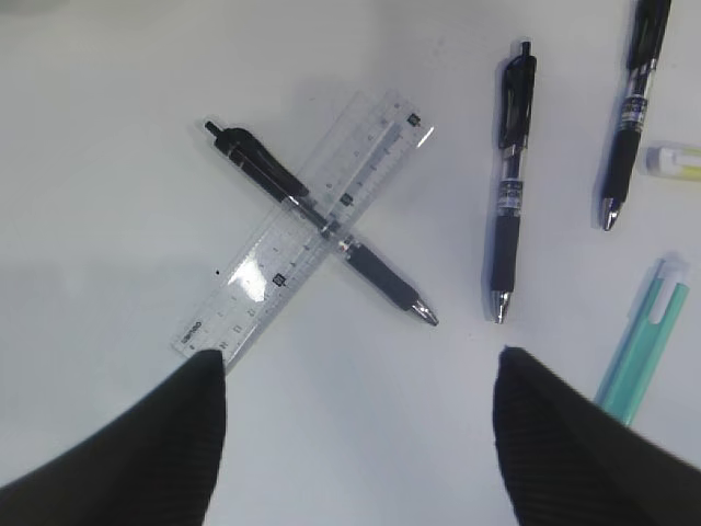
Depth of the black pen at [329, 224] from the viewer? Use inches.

10.3 in

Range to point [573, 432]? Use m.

0.084 m

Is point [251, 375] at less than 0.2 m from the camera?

no

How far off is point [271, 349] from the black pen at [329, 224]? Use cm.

6.6 cm

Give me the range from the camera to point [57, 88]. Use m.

0.257 m

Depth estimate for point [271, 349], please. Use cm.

25.8 cm

